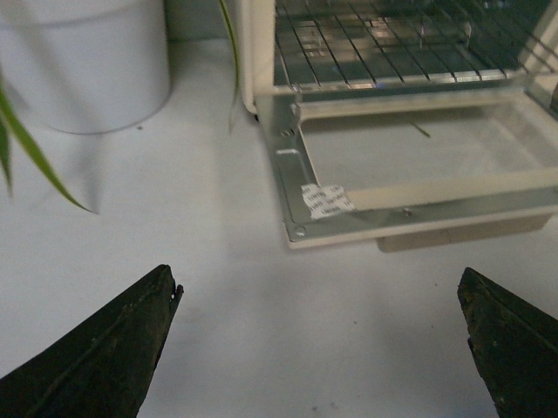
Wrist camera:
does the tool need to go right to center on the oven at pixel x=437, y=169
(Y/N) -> Y
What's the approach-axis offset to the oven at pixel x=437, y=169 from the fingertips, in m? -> 0.221 m
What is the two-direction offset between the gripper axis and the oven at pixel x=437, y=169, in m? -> right by 0.138 m, then down by 0.055 m
